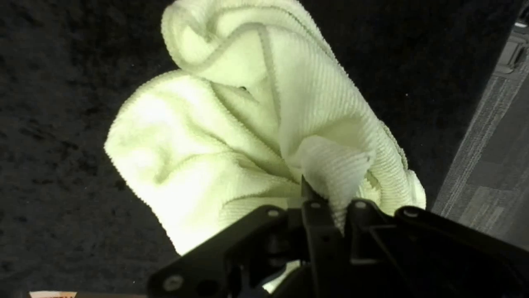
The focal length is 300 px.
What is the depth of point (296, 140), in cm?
16.1
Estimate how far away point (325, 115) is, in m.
0.153
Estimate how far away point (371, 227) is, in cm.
10.6
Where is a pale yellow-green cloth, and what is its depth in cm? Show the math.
Location: (215, 143)
Edges: (151, 207), (345, 72)
Size in the image = √((345 - 151)² + (207 - 72)²) = 236 px
True size ≈ 14.3 cm
Depth = focal length · true size / size in the image = 300 · 14.3 / 236 = 18.2 cm
